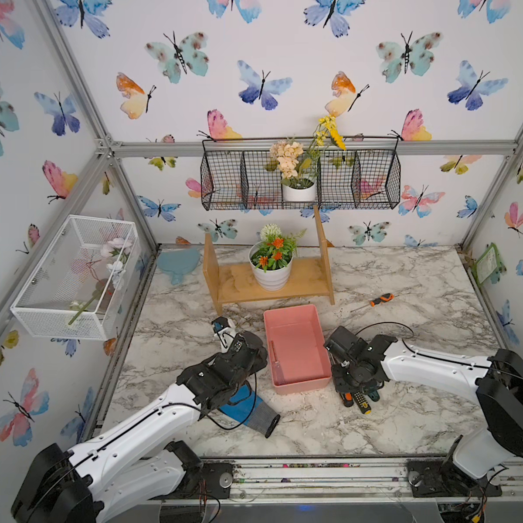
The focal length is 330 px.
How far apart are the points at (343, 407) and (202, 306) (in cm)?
53.4
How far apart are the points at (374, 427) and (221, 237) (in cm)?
82.5
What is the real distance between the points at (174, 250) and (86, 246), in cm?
42.1
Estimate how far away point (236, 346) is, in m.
0.611
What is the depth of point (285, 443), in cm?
80.6
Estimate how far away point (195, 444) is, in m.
0.810
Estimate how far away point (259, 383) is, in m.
0.902
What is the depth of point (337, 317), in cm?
104.5
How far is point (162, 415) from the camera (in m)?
0.503
